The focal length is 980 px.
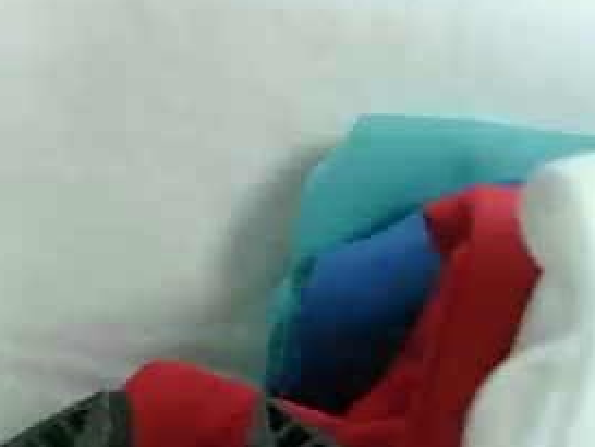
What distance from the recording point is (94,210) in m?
0.177

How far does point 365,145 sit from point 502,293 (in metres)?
0.049

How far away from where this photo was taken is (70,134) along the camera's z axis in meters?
0.176

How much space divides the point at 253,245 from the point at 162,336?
2.4cm

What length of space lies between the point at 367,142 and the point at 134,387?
57mm

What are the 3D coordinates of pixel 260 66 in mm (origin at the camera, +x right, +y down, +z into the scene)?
(-7, -29, 182)

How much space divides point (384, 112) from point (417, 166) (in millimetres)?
25

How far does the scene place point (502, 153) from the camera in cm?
16.8

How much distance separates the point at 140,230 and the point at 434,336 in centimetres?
6.9

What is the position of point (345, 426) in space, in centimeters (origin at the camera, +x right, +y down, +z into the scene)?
(0.7, 2.9, 13.9)

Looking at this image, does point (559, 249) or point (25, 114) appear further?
point (25, 114)

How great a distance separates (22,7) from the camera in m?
0.173

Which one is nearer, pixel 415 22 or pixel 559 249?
pixel 559 249

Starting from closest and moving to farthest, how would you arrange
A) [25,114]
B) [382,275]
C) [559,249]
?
[559,249] → [382,275] → [25,114]

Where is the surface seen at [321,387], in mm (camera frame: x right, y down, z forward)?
(4, 25, 147)

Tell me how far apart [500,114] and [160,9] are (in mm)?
66

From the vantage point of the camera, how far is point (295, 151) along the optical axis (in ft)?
0.601

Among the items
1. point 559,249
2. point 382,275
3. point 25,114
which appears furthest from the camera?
point 25,114

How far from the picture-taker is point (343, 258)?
5.88 inches

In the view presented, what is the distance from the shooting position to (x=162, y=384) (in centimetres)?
14.2

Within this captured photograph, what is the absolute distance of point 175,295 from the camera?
0.180 m

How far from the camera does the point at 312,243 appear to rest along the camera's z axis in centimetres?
16.3
